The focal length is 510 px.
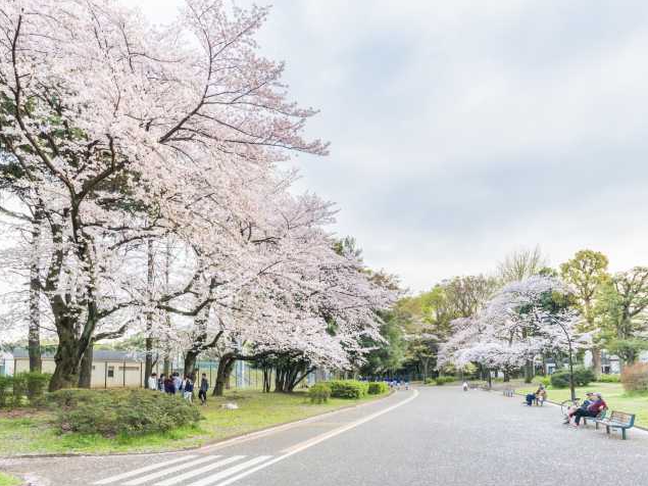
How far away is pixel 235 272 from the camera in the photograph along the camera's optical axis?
16.3 meters

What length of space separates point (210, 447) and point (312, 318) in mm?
14590

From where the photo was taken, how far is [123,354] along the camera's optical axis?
5291 cm

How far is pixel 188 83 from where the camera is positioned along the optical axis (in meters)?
11.0

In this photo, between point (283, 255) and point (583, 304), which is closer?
point (283, 255)

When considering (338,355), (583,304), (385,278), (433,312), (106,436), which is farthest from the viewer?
(433,312)

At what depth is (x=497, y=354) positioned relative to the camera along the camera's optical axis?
49579 millimetres

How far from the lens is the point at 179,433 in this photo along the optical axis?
12.4m

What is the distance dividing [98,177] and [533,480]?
1059 cm

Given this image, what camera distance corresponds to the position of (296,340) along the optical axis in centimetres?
2294

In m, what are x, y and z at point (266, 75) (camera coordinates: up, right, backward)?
(3.57, -1.22, -10.84)

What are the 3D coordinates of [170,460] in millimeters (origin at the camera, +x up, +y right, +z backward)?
(-4090, -2873, -9559)

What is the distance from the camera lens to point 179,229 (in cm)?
1346

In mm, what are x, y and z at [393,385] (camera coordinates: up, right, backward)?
(-15468, 7535, -55350)

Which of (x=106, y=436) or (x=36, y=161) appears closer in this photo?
(x=106, y=436)

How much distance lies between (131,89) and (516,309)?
48.6 metres

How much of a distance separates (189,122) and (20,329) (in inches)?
514

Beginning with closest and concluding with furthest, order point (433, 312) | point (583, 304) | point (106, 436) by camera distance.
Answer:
point (106, 436), point (583, 304), point (433, 312)

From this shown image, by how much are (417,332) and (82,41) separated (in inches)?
2282

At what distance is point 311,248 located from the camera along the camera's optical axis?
18531 mm

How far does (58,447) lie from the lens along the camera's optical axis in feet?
34.1

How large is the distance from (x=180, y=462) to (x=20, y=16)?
863 centimetres
